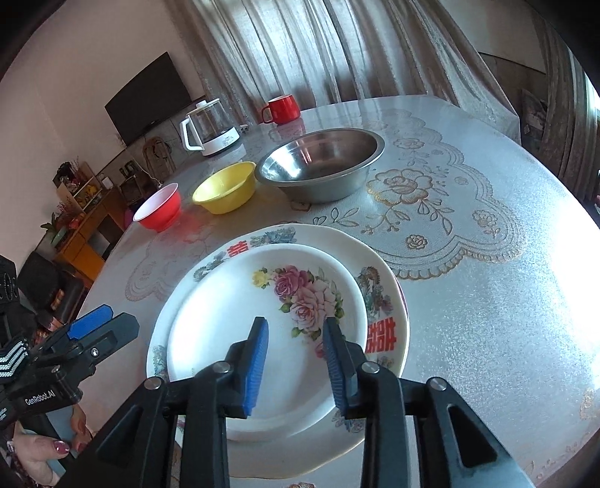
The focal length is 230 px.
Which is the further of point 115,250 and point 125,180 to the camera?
point 125,180

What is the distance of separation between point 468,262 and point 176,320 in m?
0.262

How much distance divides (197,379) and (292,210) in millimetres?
253

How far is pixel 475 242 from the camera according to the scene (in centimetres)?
17.5

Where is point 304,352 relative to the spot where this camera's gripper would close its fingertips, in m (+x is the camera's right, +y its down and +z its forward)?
(0.005, 0.025, 0.021)

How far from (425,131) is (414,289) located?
37.5cm

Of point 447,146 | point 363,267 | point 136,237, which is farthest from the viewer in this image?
point 136,237

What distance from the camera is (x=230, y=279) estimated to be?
0.652 feet

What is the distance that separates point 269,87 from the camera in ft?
4.640

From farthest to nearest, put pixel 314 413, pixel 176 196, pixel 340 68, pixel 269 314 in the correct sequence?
1. pixel 340 68
2. pixel 176 196
3. pixel 269 314
4. pixel 314 413

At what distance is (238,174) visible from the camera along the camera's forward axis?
373mm

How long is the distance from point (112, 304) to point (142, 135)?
237.0 centimetres

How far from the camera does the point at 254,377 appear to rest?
78 millimetres

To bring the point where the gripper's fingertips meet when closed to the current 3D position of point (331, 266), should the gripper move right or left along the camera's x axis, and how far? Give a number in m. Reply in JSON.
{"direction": "right", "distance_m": 0.025}

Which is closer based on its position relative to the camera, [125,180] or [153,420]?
[153,420]

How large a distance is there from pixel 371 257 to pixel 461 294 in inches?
3.44

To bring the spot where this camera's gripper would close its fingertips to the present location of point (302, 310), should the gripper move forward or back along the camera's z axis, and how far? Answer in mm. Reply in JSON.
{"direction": "forward", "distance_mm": 43}

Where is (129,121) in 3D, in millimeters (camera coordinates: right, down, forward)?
(-1708, -1450, 1580)

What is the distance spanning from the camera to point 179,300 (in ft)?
0.626

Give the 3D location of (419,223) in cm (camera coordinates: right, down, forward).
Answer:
(13.1, -4.0, 21.4)

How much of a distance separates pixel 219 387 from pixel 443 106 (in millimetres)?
764

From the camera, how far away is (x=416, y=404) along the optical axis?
0.200 ft

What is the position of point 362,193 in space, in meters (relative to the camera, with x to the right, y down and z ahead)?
(0.086, -0.087, 0.275)

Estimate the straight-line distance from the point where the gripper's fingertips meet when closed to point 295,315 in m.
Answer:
0.042

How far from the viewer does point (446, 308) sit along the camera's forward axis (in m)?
0.150

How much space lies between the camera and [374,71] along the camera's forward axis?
1196mm
